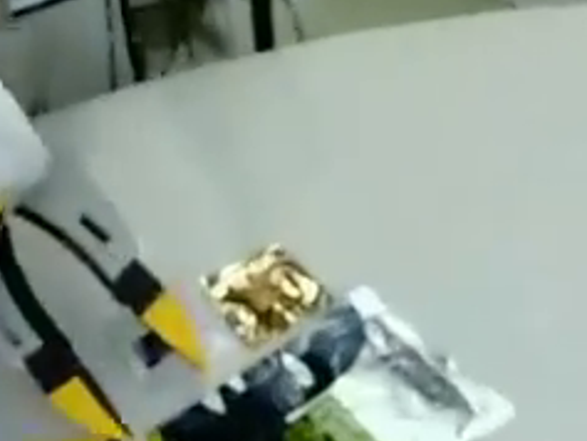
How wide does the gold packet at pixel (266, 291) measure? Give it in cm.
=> 5.9
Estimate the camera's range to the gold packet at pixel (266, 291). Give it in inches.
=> 12.6
